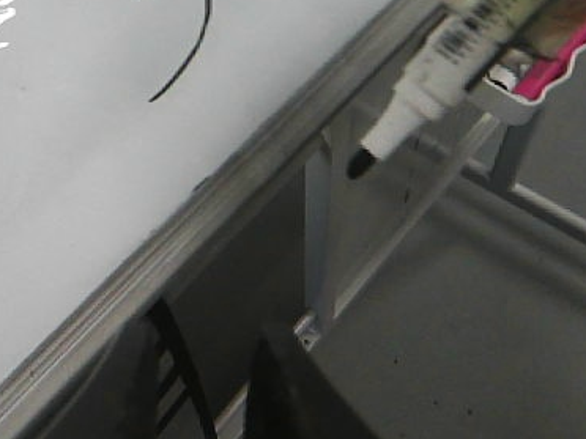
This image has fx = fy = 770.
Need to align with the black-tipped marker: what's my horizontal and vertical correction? To aim the arm at the black-tipped marker, jog it 3.7 cm to the right and 1.0 cm up.
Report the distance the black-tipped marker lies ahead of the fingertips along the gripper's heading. Measured along the approach axis, the fingertips are short of the black-tipped marker by 6.7 cm.
